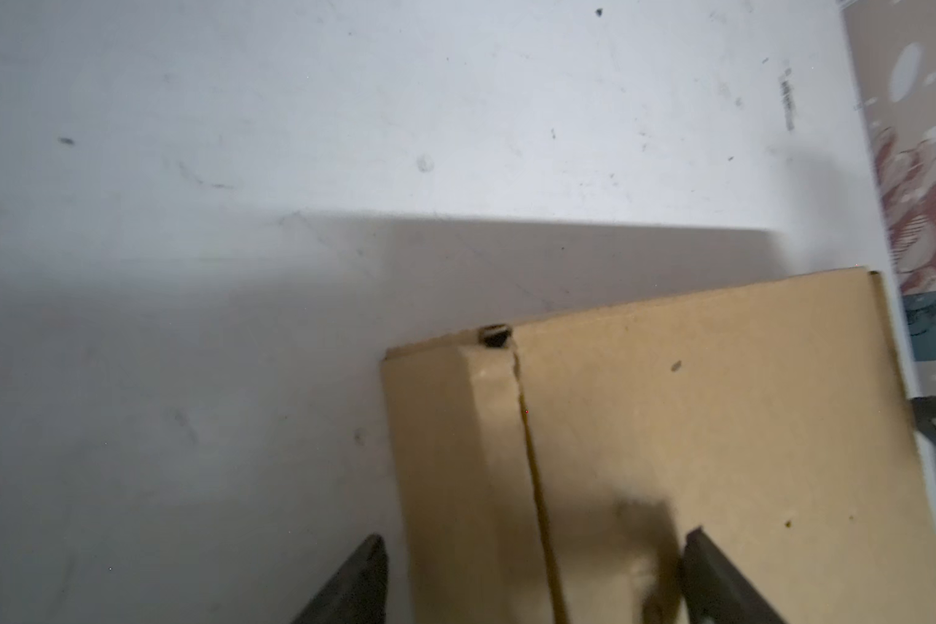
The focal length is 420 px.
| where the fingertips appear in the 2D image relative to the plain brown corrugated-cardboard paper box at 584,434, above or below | below |
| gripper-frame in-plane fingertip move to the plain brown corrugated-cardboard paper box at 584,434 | right by 12 millimeters, then up by 28 millimeters |
